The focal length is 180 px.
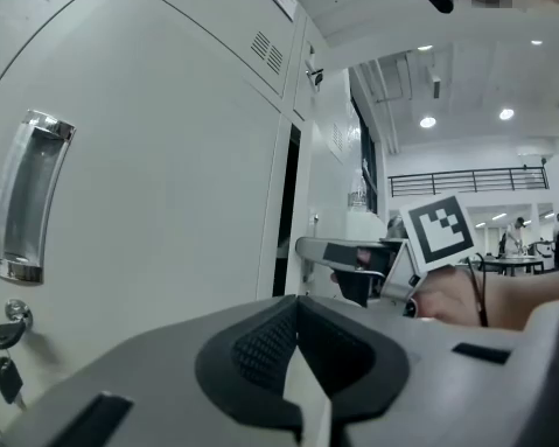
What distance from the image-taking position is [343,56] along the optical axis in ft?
3.357

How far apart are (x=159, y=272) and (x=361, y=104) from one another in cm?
508.8

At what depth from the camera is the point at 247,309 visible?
0.091 meters

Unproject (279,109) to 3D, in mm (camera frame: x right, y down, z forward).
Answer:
(-3, -181, 246)

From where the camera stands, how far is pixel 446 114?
11.235 ft

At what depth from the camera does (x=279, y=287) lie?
258mm

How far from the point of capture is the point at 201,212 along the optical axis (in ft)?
0.531

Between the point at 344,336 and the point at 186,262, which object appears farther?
the point at 186,262

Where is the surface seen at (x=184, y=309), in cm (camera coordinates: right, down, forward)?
(-8.7, 8.0, 14.7)

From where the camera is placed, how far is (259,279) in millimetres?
221

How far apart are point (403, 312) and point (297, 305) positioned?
0.429 feet

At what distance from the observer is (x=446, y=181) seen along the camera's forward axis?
13.804ft

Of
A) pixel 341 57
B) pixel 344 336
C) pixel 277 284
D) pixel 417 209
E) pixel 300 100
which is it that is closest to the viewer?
pixel 344 336

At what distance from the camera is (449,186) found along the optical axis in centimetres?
413.8

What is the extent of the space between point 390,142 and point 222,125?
6.760 metres

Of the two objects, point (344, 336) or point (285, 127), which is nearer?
point (344, 336)

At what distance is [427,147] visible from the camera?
458.6 centimetres

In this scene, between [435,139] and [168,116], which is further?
[435,139]

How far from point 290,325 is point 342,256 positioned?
11.1 centimetres

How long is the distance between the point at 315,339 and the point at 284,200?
207 millimetres

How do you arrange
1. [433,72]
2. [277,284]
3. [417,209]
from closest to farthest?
[417,209], [277,284], [433,72]

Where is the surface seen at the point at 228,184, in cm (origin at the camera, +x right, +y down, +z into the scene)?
(-5.5, -4.1, 18.4)

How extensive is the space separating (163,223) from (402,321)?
174mm
